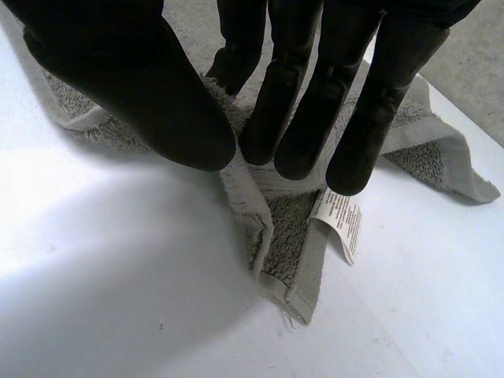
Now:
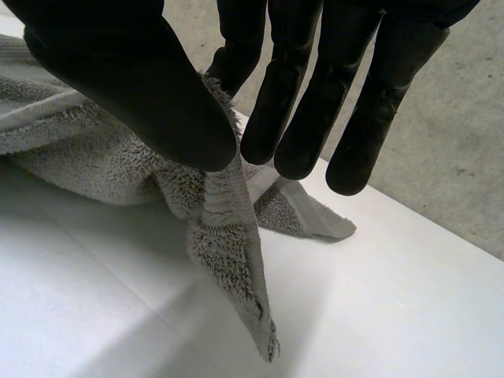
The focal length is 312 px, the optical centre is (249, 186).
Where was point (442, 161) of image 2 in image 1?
out of view
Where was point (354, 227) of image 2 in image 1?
[498, 194]
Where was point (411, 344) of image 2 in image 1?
out of view
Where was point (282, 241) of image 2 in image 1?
[416, 186]
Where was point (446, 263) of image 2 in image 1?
out of view
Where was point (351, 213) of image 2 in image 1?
[490, 180]
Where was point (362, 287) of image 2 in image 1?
[497, 262]
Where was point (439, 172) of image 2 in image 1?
out of view
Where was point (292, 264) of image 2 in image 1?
[425, 213]
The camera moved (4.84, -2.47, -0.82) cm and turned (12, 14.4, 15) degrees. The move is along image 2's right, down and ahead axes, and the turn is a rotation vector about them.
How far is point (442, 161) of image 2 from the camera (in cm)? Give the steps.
Same point in image 1: out of view, so can't triangulate
Depth by eye ≈ 57.0 cm
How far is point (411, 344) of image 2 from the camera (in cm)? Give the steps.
Same point in image 1: out of view, so can't triangulate
Depth by eye ≈ 26.0 cm
